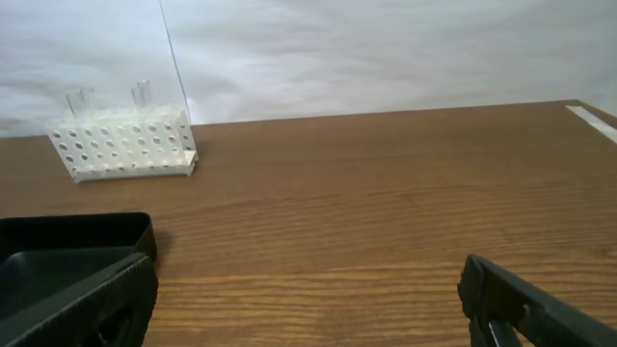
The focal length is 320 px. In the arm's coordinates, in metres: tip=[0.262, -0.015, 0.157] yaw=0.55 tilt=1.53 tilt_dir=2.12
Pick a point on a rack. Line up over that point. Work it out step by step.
Rack: pixel (122, 143)
Where the gripper would land: below the image
Offset right in the image ≈ -0.274 m
Offset up in the image ≈ 0.332 m
Image right, in the arm's axes = (cos(yaw), sin(yaw)) = (cos(0.55), sin(0.55)) = (0.853, 0.523)
Image up, in the arm's axes = (-sin(yaw), cos(yaw)) = (-0.523, 0.853)
Move = offset right × image right + offset up × image up = -0.274 × (0.853, 0.523) + 0.332 × (-0.523, 0.853) = (-0.407, 0.140) m
New position = tip + move = (0.262, -0.015) + (-0.407, 0.140) = (-0.145, 0.125) m
Length of the move = √((-0.407)² + 0.140²) = 0.430 m
Lined up already (within 0.02 m)? 0.430 ≥ 0.02, so no
